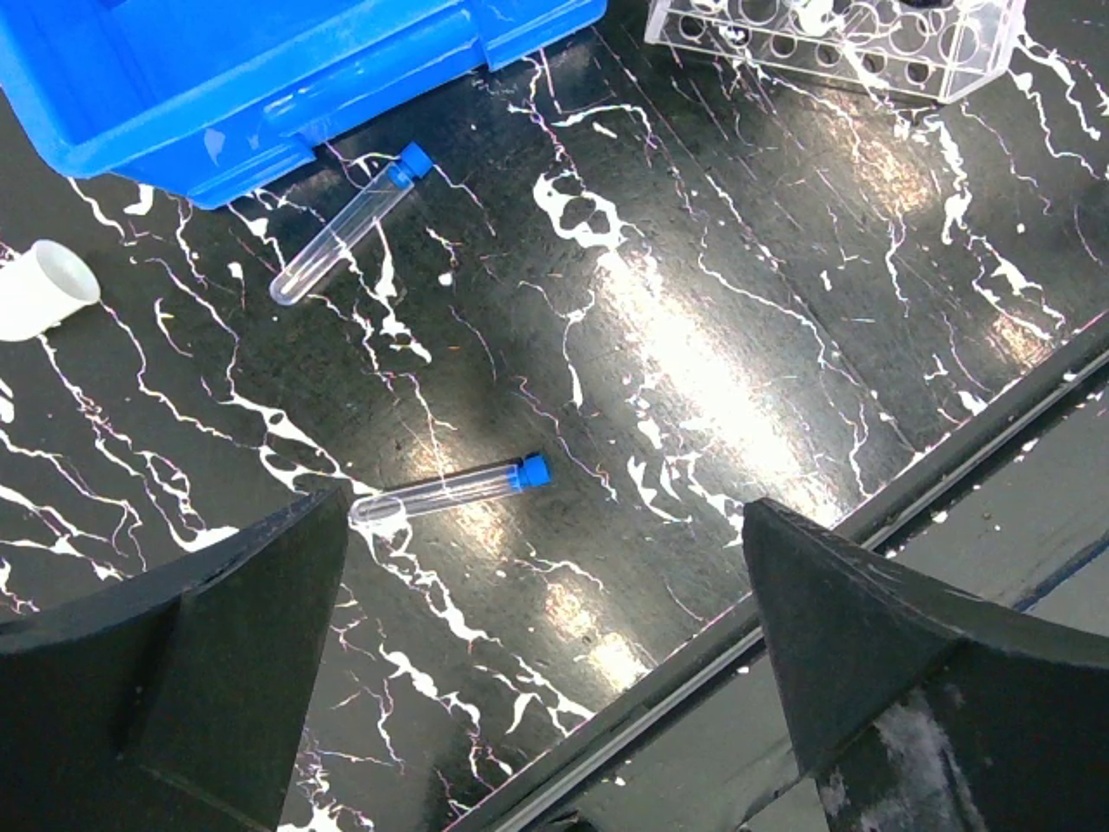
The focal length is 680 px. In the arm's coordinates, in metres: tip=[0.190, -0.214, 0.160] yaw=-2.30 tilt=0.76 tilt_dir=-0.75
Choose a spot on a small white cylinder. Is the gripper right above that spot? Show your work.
Small white cylinder: pixel (47, 281)
Spot straight below the gripper: (545, 429)
Offset right in the image ≈ -0.199 m
Offset up in the image ≈ 0.059 m
Image right, in the arm's axes = (cos(yaw), sin(yaw)) = (cos(-2.30), sin(-2.30)) = (-0.666, -0.746)
Image up, in the arm's axes = (-sin(yaw), cos(yaw)) = (0.746, -0.666)
Move = offset right × image right + offset up × image up = -0.199 × (-0.666, -0.746) + 0.059 × (0.746, -0.666) = (0.177, 0.109) m
Goal = tip + move = (0.190, -0.214) + (0.177, 0.109) = (0.367, -0.105) m
Length of the move = √(0.177² + 0.109²) = 0.208 m
Lined up (within 0.02 m)? 0.208 ≥ 0.02, so no
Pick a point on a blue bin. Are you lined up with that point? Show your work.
Blue bin: pixel (198, 99)
Spot straight below the gripper: (545, 429)
Offset right in the image ≈ -0.105 m
Offset up in the image ≈ 0.107 m
Image right, in the arm's axes = (cos(yaw), sin(yaw)) = (cos(-2.30), sin(-2.30)) = (-0.666, -0.746)
Image up, in the arm's axes = (-sin(yaw), cos(yaw)) = (0.746, -0.666)
Move = offset right × image right + offset up × image up = -0.105 × (-0.666, -0.746) + 0.107 × (0.746, -0.666) = (0.150, 0.007) m
Goal = tip + move = (0.190, -0.214) + (0.150, 0.007) = (0.340, -0.207) m
Length of the move = √(0.150² + 0.007²) = 0.150 m
Lined up (within 0.02 m)? 0.150 ≥ 0.02, so no
